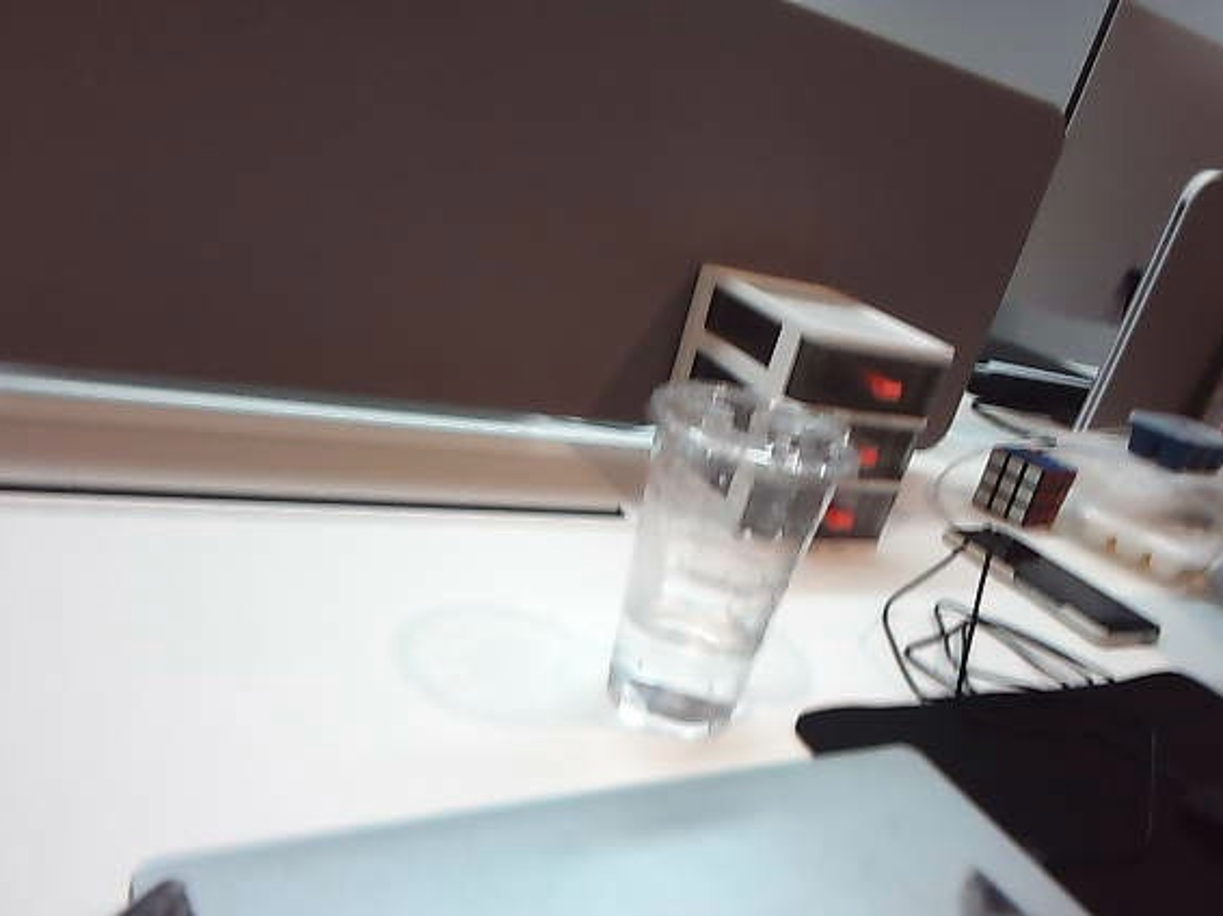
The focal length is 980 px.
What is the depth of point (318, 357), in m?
0.655
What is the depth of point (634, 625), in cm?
44.3
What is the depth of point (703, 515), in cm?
40.5
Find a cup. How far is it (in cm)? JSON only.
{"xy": [748, 465], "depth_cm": 38.9}
